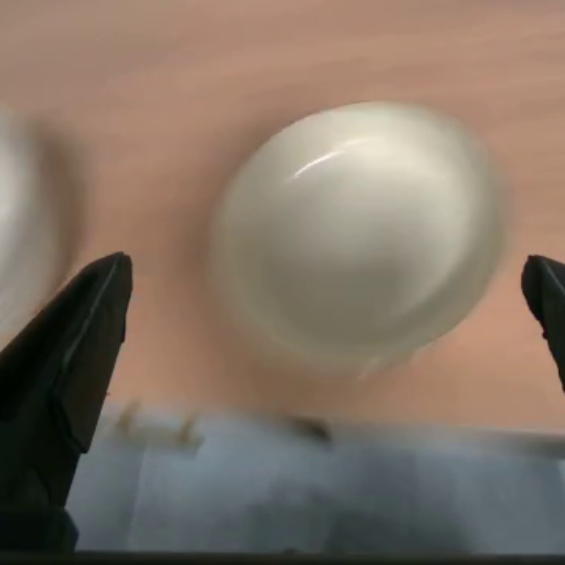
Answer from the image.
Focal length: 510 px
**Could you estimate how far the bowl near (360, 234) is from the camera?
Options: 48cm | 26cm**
26cm

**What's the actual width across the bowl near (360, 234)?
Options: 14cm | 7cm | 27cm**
14cm

